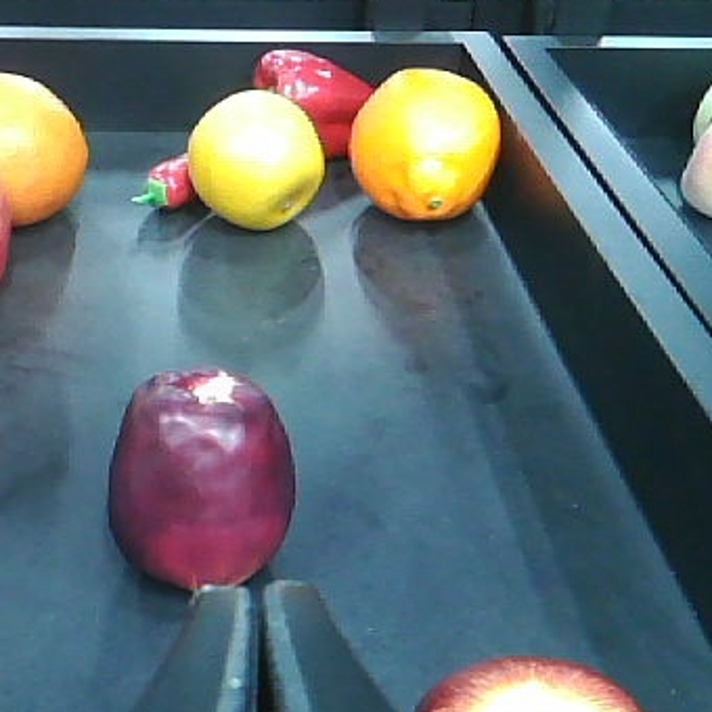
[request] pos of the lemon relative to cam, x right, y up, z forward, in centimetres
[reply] (0.3, 15.4, 62.2)
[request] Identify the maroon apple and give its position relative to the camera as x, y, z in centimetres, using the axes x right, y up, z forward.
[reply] (-1.7, -2.8, 37.7)
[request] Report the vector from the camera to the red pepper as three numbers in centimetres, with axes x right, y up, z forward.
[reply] (5.5, 22.1, 72.7)
